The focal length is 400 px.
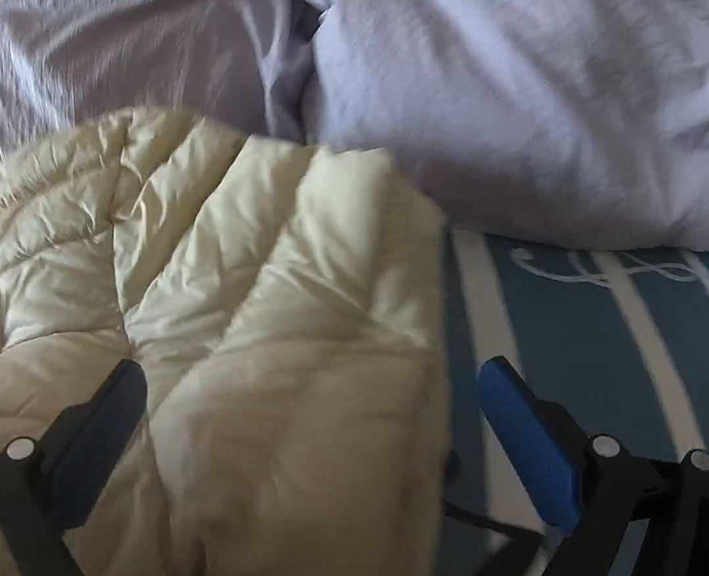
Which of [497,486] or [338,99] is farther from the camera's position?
[338,99]

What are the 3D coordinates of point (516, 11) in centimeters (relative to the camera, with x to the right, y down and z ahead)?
(11.8, -18.5, 21.1)

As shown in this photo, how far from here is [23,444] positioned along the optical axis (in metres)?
0.058

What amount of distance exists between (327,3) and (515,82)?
15.5cm

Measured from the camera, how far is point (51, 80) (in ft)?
0.700

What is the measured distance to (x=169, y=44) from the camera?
24.2 centimetres

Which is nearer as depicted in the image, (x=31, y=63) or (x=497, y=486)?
(x=497, y=486)

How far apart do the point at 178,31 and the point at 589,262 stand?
0.392m

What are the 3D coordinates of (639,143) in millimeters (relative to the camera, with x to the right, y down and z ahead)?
(239, -110, 254)

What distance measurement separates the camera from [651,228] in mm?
281

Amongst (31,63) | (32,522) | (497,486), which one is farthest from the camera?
(31,63)

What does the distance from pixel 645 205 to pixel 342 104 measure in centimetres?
26.3

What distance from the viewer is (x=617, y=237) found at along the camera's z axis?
29.4cm

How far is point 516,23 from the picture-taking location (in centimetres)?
21.4

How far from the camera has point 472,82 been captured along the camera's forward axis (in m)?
0.235

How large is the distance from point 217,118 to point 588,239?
12.53 inches

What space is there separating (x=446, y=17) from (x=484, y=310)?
0.207 meters

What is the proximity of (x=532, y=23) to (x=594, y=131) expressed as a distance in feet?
0.285

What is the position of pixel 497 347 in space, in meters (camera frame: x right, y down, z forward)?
(0.093, 0.039, 0.246)

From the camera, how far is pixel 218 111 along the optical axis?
0.881 ft

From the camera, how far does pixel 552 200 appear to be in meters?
0.273

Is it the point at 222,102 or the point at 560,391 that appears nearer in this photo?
the point at 560,391

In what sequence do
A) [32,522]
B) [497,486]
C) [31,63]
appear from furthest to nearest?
[31,63]
[497,486]
[32,522]
